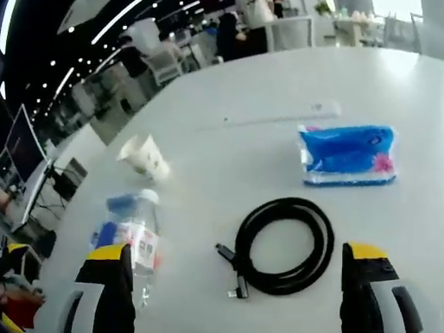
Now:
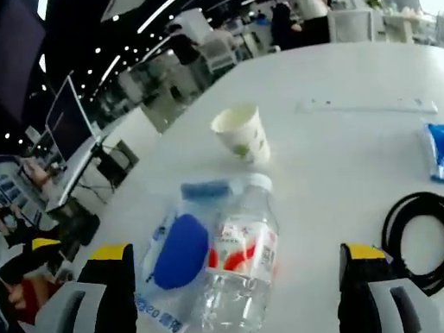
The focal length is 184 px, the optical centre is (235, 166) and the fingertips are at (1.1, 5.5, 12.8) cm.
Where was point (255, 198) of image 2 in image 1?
[142, 208]
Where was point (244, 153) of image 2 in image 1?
[143, 172]
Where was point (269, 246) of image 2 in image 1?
[144, 240]
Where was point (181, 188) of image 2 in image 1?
[107, 202]
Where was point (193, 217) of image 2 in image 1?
[114, 224]
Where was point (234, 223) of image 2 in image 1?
[126, 226]
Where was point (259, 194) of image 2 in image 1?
[146, 204]
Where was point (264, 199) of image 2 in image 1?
[150, 208]
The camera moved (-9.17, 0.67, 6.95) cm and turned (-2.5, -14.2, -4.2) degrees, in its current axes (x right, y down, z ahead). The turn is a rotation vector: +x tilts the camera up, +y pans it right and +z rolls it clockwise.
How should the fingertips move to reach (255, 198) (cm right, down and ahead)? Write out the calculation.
Same point in image 1: (142, 208)
Lens distortion: too large to triangulate
Depth ≈ 18.7 cm
Right of the camera = (x − centre x) × depth / focal length = (255 − 235) × 18.7 / 184 = 2.0 cm
Down from the camera = (y − centre y) × depth / focal length = (198 − 166) × 18.7 / 184 = 3.3 cm
Offset = (right, down, depth) − fingertips = (2.0, 3.3, 18.7) − (1.1, 5.5, 12.8) = (0.9, -2.2, 5.9) cm
If I closed now, would that point be between the fingertips? no
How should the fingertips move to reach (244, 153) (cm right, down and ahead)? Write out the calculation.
Same point in image 1: (143, 172)
Lens distortion: too large to triangulate
Depth ≈ 24.6 cm
Right of the camera = (x − centre x) × depth / focal length = (244 − 235) × 24.6 / 184 = 1.2 cm
Down from the camera = (y − centre y) × depth / focal length = (153 − 166) × 24.6 / 184 = -1.7 cm
Offset = (right, down, depth) − fingertips = (1.2, -1.7, 24.6) − (1.1, 5.5, 12.8) = (0.1, -7.2, 11.8) cm
If I closed now, would that point be between the fingertips? no
